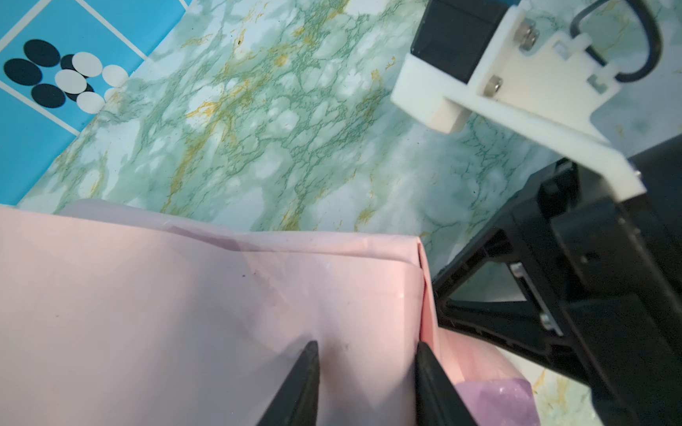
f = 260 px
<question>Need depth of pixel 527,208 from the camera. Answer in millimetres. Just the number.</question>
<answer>83</answer>
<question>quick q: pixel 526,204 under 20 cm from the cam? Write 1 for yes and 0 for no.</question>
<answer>1</answer>
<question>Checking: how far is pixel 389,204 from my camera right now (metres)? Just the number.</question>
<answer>0.183</answer>
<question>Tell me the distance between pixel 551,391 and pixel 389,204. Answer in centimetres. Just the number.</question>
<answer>12.9</answer>
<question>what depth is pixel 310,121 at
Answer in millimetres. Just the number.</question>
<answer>227</answer>
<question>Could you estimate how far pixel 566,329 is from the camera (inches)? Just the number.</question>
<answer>3.3</answer>
